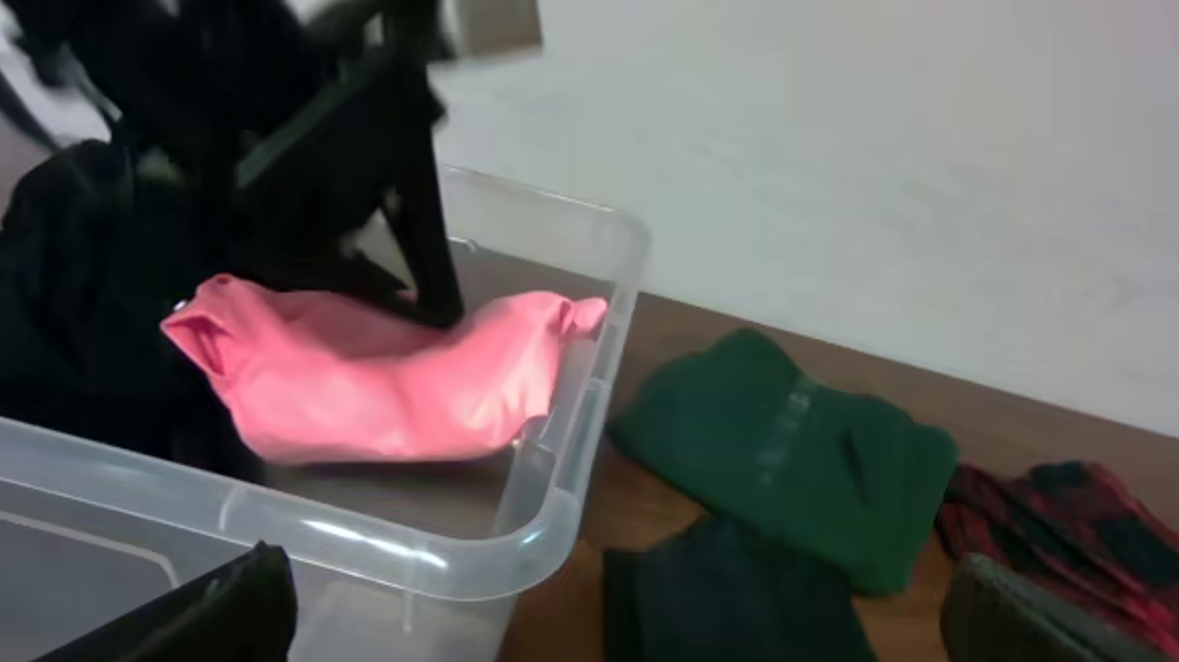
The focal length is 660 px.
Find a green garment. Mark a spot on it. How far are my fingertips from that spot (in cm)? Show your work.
Where the fingertips would meet: at (615, 605), depth ≈ 9.5 cm
Green garment: at (806, 457), depth ≈ 35.6 cm
Forward = object depth - fingertip depth = 35.6 - 9.5 = 26.1 cm
Right of the fingertips ≈ 10.3 cm
Down from the fingertips ≈ 1.7 cm
Straight-line distance = √(forward² + right² + down²) = √(26.1² + 10.3² + 1.7²) = 28.1 cm
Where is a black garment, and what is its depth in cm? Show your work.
Pixel: (733, 626)
Opposite edges: (605, 613), (860, 628)
Size in pixels = √((860 - 605)² + (628 - 613)²) = 255 px
Real size ≈ 10.8 cm
Depth = focal length · real size / size in pixels = 660 · 10.8 / 255 = 28.0 cm
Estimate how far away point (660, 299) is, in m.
0.611
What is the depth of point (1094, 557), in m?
0.359
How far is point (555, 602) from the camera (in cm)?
29.4
